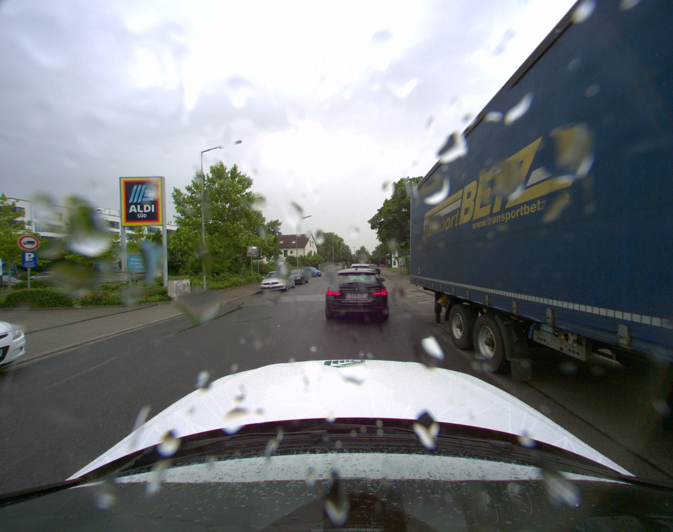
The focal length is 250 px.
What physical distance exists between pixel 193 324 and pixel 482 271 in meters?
7.57

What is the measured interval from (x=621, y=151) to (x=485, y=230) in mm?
1775

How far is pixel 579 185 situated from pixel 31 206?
3743 inches

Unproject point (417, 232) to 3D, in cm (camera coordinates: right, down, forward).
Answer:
(213, -88, 708)

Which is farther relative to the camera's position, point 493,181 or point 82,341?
point 82,341

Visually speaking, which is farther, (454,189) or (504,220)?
(454,189)

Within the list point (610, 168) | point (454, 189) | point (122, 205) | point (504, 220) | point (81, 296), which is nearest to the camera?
point (610, 168)

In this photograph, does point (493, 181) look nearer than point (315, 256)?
Yes

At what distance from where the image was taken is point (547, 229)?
7.85ft

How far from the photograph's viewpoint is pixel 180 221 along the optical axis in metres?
22.8

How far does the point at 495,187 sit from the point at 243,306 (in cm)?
986

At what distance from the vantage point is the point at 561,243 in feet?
7.36

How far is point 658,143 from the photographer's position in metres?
1.55

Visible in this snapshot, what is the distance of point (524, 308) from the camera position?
8.95ft

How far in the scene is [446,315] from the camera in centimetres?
532

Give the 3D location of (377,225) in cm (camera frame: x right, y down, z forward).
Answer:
(477, -507, 3316)

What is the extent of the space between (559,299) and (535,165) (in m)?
1.35

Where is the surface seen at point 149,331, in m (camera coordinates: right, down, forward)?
(-4.98, 1.72, 6.53)

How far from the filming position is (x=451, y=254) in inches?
184

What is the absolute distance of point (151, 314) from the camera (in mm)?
9231

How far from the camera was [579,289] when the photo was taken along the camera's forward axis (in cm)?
207

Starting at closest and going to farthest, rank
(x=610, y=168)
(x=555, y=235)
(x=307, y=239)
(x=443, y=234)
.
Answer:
1. (x=610, y=168)
2. (x=555, y=235)
3. (x=443, y=234)
4. (x=307, y=239)

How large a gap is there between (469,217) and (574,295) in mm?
2105
